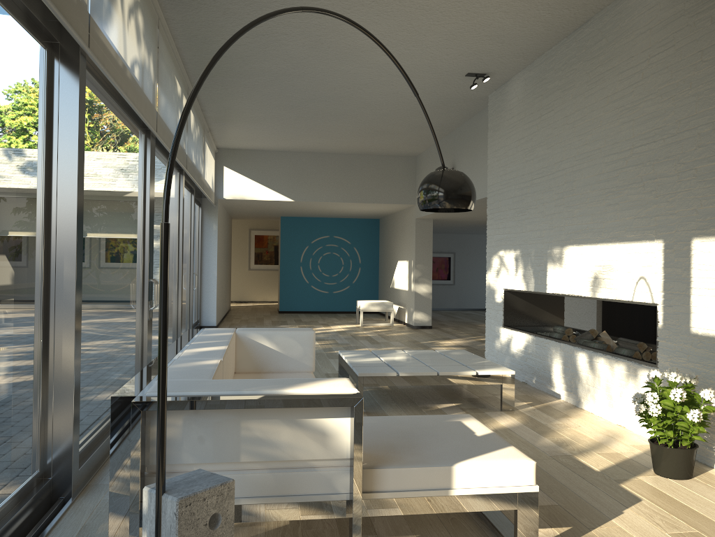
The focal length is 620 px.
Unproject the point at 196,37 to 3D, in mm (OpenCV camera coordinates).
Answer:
(-1391, -1926, 5351)

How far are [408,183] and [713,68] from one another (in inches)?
297

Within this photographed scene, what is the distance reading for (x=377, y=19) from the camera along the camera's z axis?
4.92m

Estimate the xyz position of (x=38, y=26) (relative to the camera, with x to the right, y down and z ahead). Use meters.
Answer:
(-1.37, -1.00, 2.67)

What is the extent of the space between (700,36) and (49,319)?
12.6ft

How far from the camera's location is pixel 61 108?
285 cm

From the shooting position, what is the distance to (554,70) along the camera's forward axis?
5.42 metres

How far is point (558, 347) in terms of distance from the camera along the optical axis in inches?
208

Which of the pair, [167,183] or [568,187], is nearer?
[167,183]

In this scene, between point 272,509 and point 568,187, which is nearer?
point 272,509

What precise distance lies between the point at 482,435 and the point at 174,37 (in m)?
4.34

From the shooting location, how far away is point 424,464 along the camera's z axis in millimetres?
2286

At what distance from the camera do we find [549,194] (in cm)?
548

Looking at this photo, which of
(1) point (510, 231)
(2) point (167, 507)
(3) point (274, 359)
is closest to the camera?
(2) point (167, 507)

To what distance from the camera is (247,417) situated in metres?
2.17

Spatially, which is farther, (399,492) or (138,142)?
(138,142)

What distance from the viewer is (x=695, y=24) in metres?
3.65

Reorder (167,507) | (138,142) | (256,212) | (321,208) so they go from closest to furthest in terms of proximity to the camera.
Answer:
1. (167,507)
2. (138,142)
3. (321,208)
4. (256,212)

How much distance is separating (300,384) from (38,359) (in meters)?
1.30

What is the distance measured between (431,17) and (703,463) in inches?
142

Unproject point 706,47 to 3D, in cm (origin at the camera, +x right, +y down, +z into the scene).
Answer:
(201, -122, 356)

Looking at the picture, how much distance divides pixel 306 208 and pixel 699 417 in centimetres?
935

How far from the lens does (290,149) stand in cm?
1045
